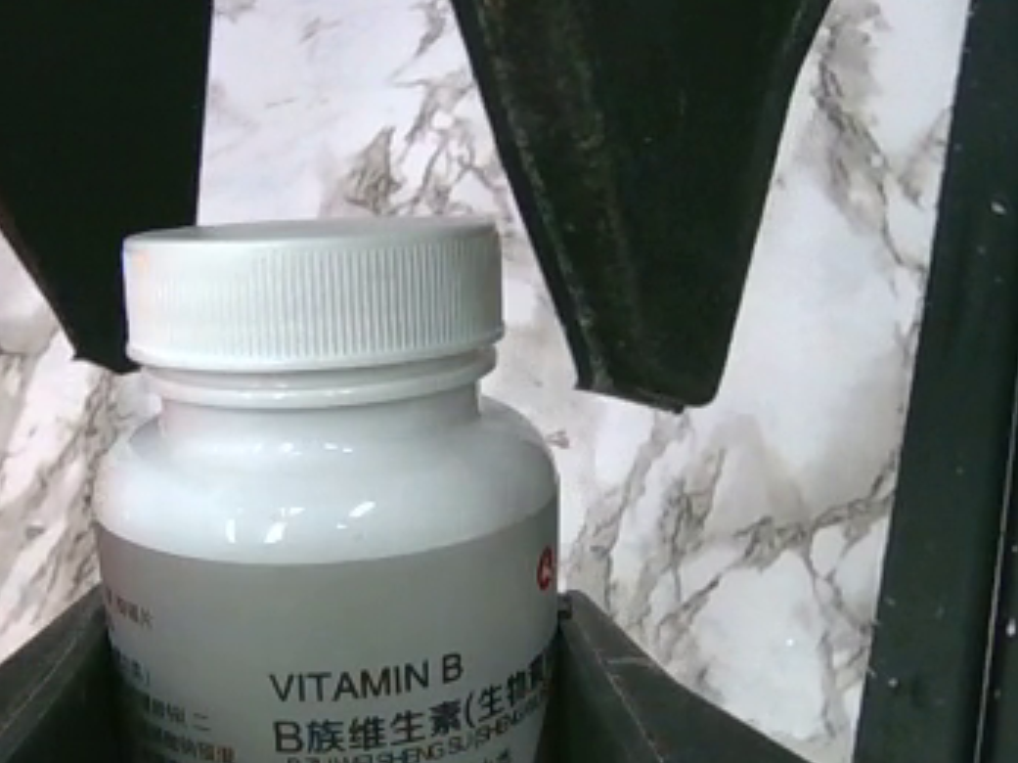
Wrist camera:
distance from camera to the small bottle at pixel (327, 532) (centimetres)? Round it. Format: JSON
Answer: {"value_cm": 10}
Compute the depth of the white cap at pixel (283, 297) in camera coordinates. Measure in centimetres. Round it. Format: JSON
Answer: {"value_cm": 10}
